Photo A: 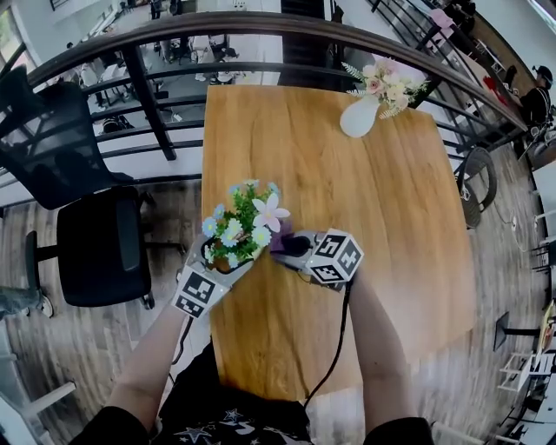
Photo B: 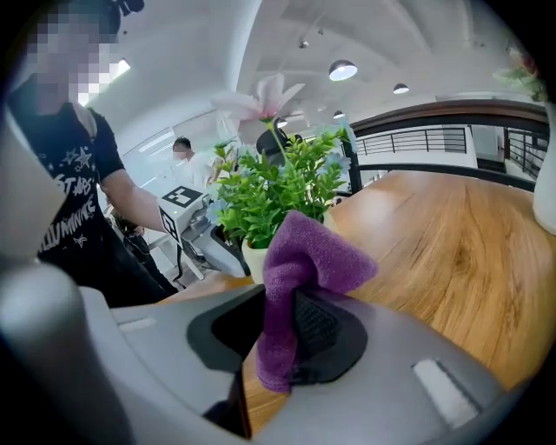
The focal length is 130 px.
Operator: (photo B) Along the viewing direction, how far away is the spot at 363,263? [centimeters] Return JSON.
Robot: {"result_cm": 6.9}
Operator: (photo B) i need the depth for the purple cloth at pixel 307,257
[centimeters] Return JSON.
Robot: {"result_cm": 8.0}
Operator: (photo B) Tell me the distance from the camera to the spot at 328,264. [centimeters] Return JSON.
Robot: {"result_cm": 7.4}
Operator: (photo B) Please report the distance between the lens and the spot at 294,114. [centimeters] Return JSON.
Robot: {"result_cm": 407.4}
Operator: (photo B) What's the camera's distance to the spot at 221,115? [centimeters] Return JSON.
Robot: {"result_cm": 188.6}
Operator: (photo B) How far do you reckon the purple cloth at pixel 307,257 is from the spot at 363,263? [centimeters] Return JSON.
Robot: {"result_cm": 3.4}
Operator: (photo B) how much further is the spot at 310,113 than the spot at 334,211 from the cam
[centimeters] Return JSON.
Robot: {"result_cm": 382.5}
